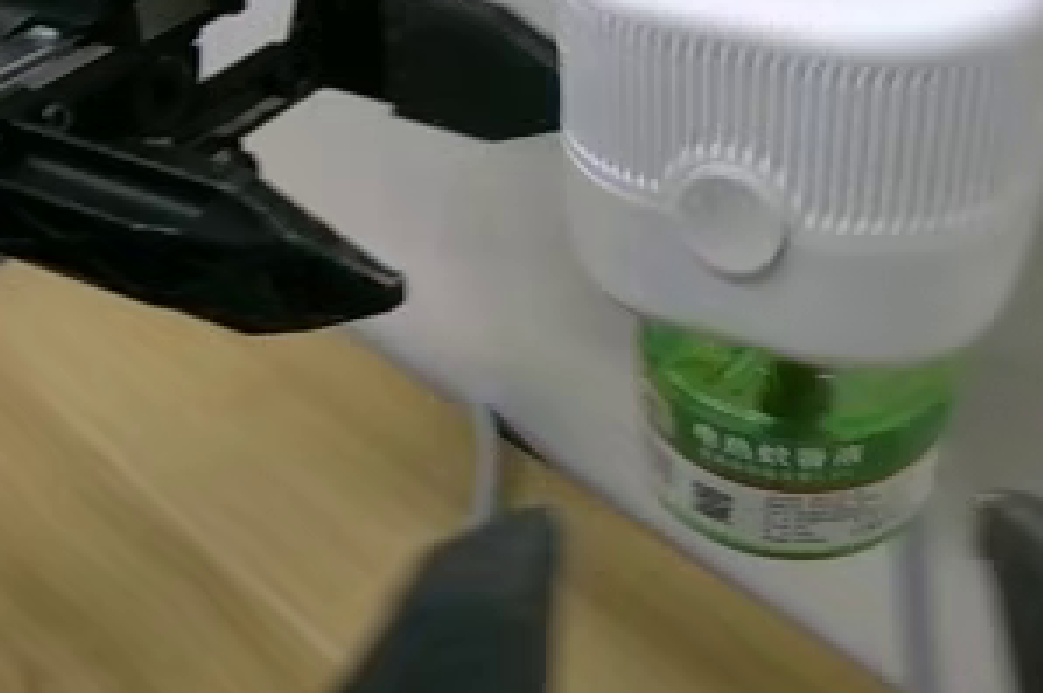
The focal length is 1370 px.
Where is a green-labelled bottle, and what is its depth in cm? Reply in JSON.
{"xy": [796, 435], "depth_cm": 20.1}
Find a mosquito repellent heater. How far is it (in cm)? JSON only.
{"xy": [824, 33], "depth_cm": 15.6}
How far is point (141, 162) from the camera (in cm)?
22.6
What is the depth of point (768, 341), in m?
0.183
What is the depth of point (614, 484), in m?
0.455
